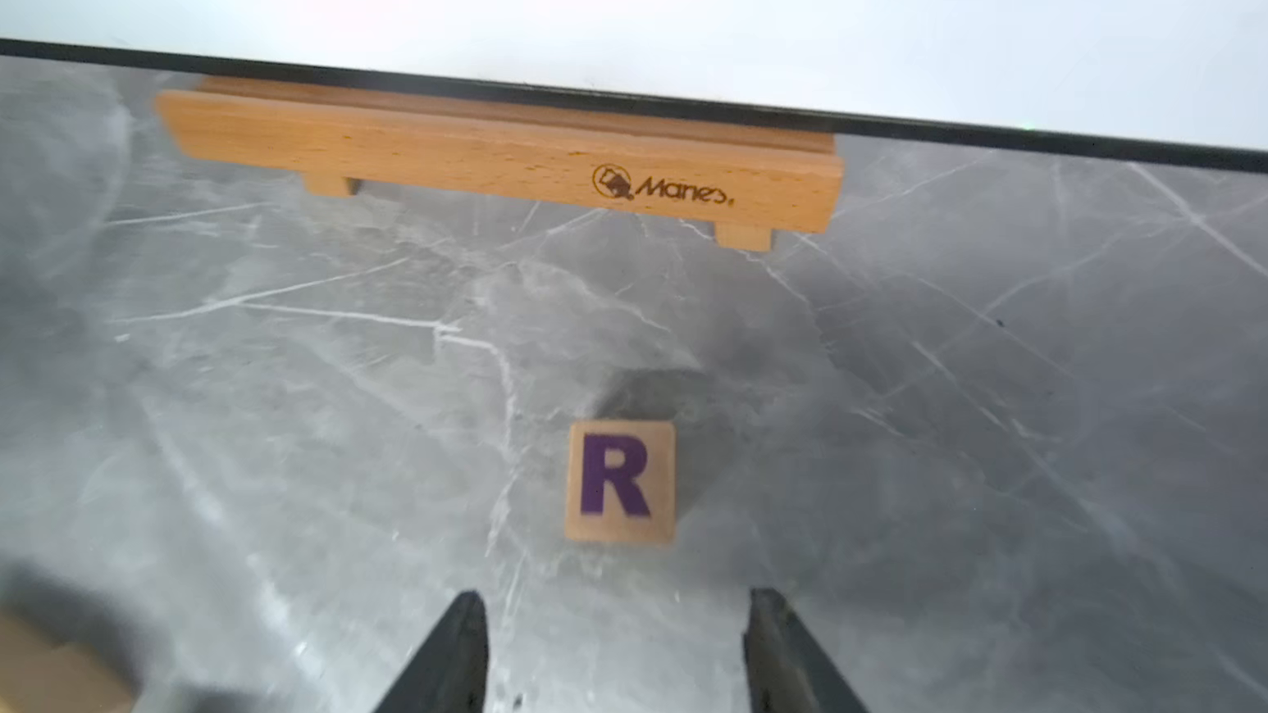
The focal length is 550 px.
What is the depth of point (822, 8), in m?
0.12
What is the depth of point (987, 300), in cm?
17.9
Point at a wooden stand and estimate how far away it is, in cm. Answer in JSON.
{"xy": [748, 179], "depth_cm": 13.6}
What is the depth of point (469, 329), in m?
0.19
